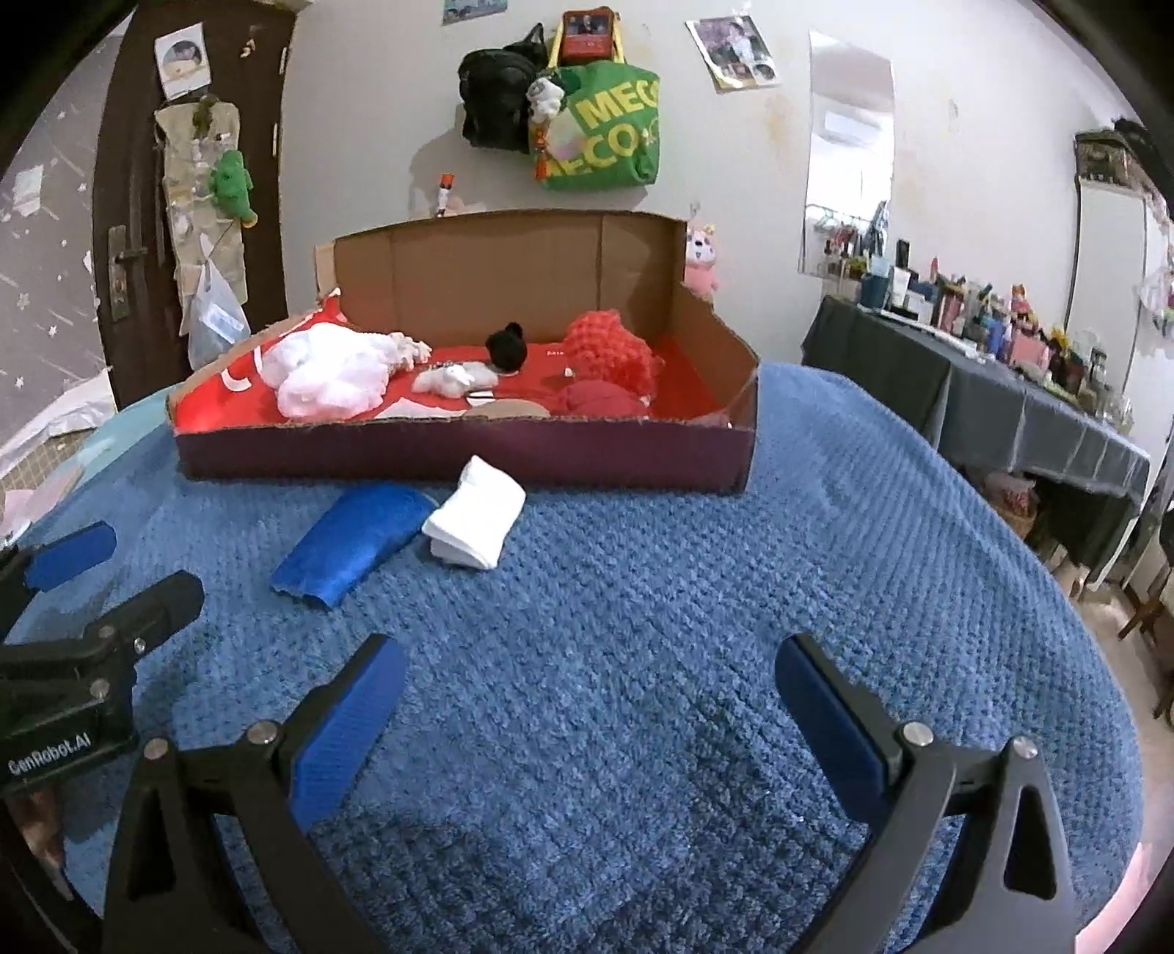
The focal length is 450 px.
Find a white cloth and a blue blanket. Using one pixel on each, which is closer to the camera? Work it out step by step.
White cloth: at (470, 525), depth ~ 17.0 cm
Blue blanket: at (588, 770), depth ~ 10.8 cm
Compare the depths: 10.8 < 17.0
Answer: blue blanket
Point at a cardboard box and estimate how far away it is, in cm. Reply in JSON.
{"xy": [446, 282], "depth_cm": 38.8}
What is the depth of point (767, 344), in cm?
124.8
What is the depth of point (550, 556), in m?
0.183
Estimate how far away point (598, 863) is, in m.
0.085
